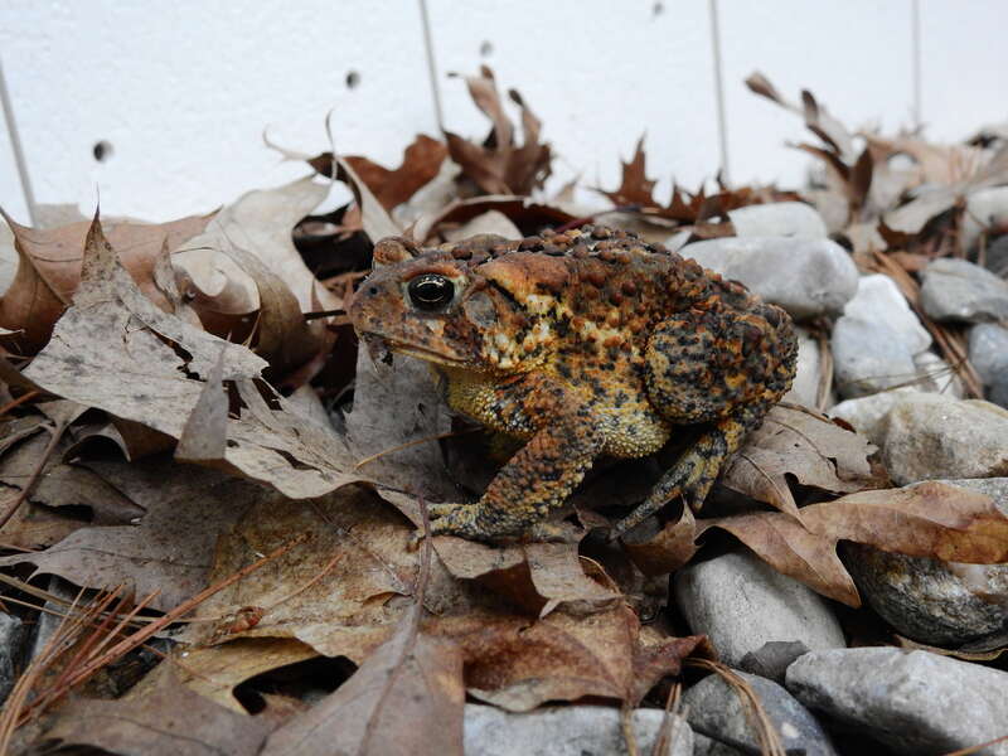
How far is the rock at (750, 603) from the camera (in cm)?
22.0
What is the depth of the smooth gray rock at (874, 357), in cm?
29.7
